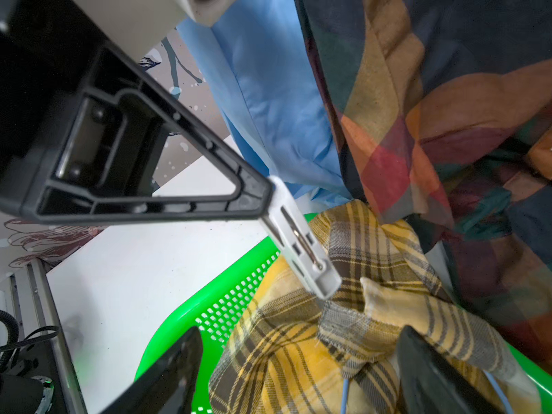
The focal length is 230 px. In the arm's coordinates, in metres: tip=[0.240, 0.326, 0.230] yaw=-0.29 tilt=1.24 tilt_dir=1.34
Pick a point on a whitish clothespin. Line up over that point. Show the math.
Whitish clothespin: at (299, 243)
Spot straight below the gripper: (325, 389)
Offset right in the image ≈ 0.003 m
Offset up in the image ≈ 0.029 m
Image right, in the arm's axes = (cos(yaw), sin(yaw)) = (cos(-0.29), sin(-0.29)) = (0.958, -0.286)
Image up, in the arm's axes = (-sin(yaw), cos(yaw)) = (0.286, 0.958)
Move = offset right × image right + offset up × image up = 0.003 × (0.958, -0.286) + 0.029 × (0.286, 0.958) = (0.011, 0.027) m
New position = tip + move = (0.240, 0.326) + (0.011, 0.027) = (0.251, 0.353) m
Distance to move = √(0.011² + 0.027²) = 0.029 m
Lined up before the move (within 0.02 m)? 0.029 ≥ 0.02, so no
